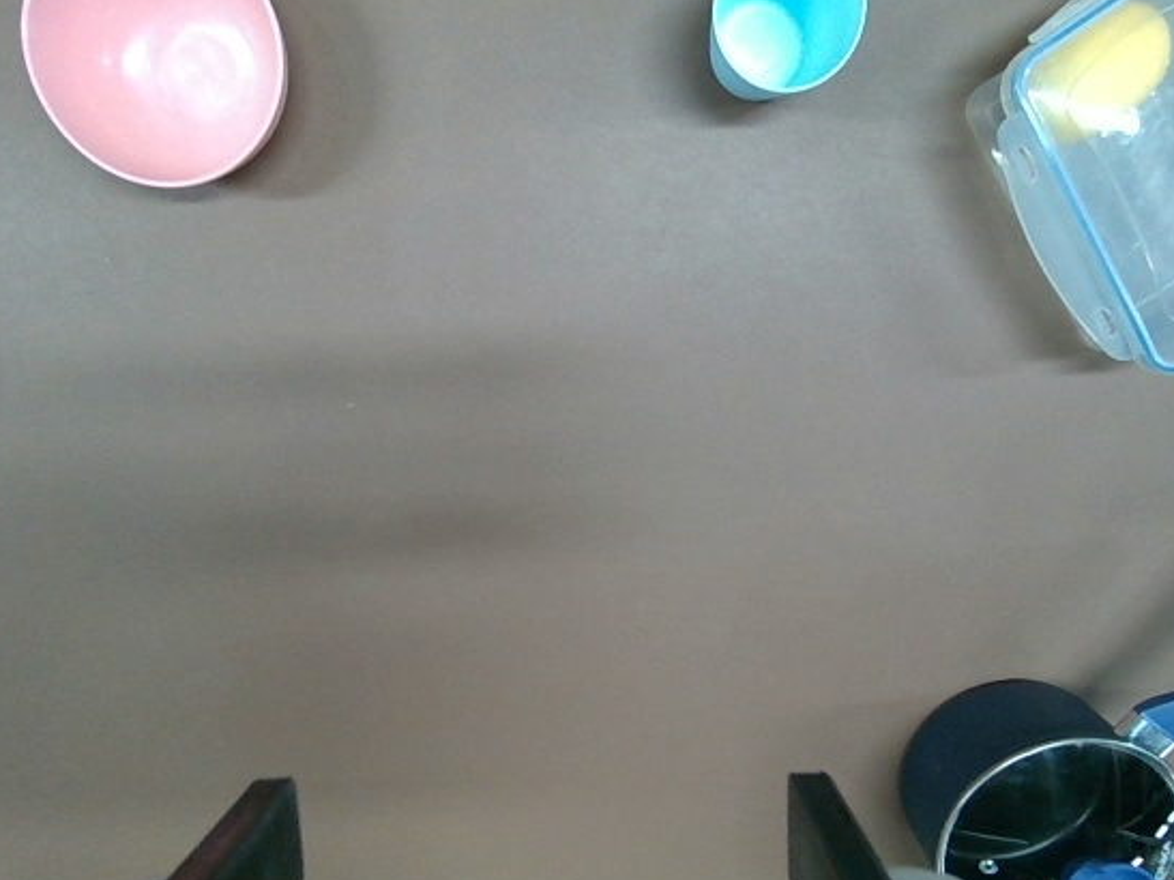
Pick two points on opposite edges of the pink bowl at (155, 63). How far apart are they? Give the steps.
Physical size ~ 13.1 cm
Opposite edges: (31, 76), (284, 76)
Size in pixels = 284 - 31 = 253 px
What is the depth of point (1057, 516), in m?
0.563
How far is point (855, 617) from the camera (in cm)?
58.1
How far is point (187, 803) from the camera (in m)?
0.613
